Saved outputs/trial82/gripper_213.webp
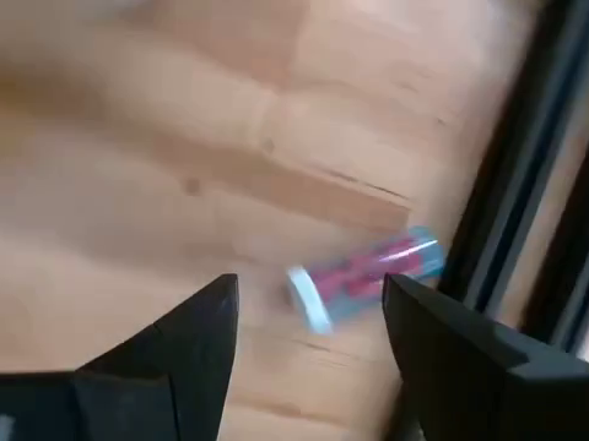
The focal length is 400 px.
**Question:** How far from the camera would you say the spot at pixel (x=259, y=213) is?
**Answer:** Approximately 16.4 cm.

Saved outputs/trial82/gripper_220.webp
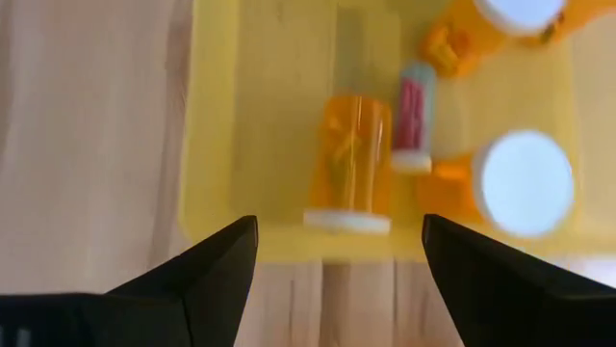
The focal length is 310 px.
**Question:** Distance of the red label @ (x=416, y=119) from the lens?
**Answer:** I'd say 17.5 cm.

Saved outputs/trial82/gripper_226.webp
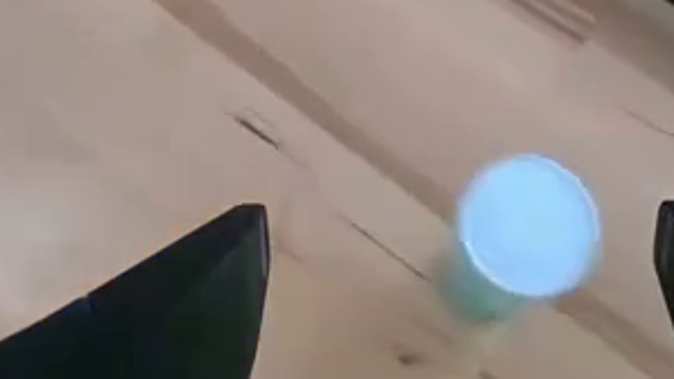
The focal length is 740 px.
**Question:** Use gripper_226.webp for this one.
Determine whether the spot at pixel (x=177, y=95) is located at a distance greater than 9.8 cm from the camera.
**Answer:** Yes.

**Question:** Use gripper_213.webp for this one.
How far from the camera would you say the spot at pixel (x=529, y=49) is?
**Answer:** The spot at pixel (x=529, y=49) sits about 18.2 cm away.

